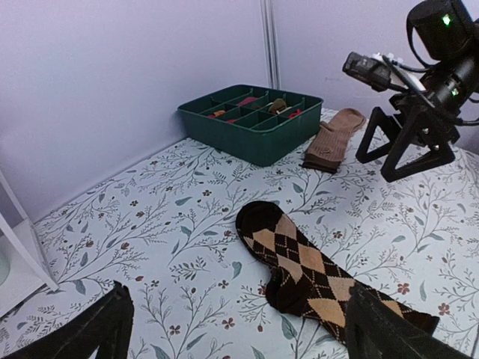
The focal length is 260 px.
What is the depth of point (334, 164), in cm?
46.5
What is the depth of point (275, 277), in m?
0.276
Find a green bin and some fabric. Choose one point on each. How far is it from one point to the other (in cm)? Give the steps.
Green bin: pixel (260, 137), depth ≈ 45.8 cm
Fabric: pixel (326, 149), depth ≈ 51.6 cm
Difference across the image ≈ 14.9 cm
Depth difference = 51.6 - 45.8 = 5.8 cm
Total distance = √(difference across the image² + depth difference²) = √(14.9² + 5.8²) = 16.0 cm
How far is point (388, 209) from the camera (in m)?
0.360
